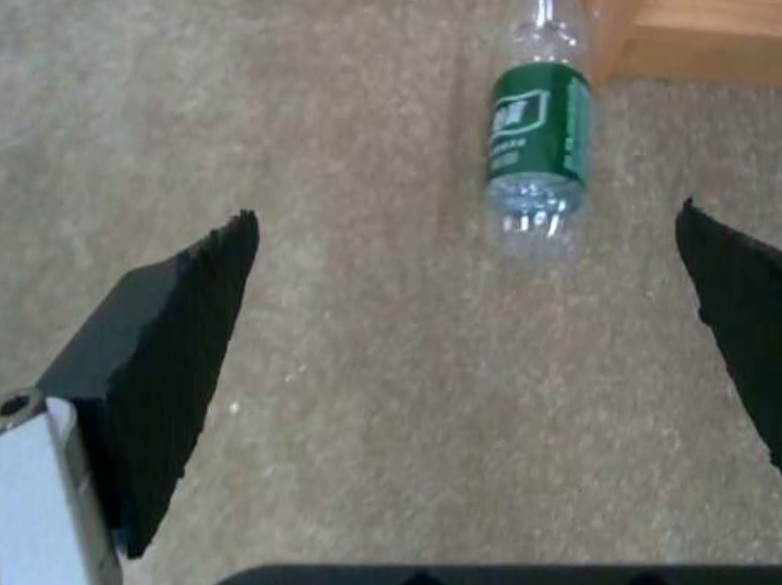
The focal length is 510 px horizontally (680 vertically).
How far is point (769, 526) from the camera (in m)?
0.327
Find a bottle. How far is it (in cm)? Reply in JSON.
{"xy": [541, 102], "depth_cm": 31.1}
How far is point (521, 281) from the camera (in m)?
0.353
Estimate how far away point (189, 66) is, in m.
0.382
